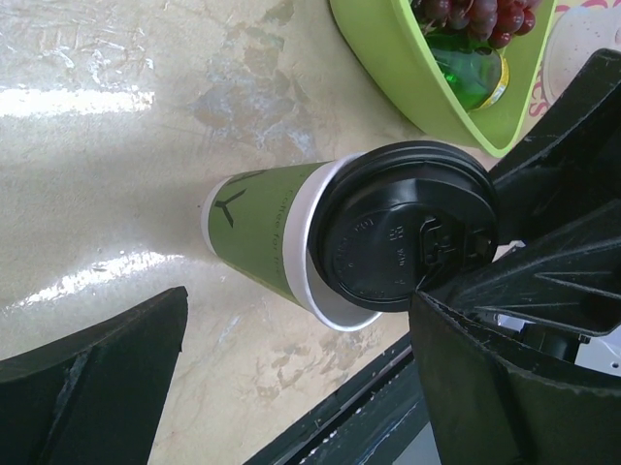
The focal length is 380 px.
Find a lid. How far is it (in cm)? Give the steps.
Pixel: (404, 220)
Endpoints: (319, 271), (486, 173)
Apparent span = sqrt((486 - 319)^2 + (271 - 173)^2) = 194 px
Physical span: about 8.3 cm
Depth = focal length * physical span / apparent span = 380 * 8.3 / 194 = 16.3 cm
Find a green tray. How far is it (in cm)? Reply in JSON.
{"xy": [380, 29], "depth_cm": 26.2}
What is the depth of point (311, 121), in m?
0.298
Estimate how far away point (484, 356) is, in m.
0.083
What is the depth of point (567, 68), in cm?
45.8
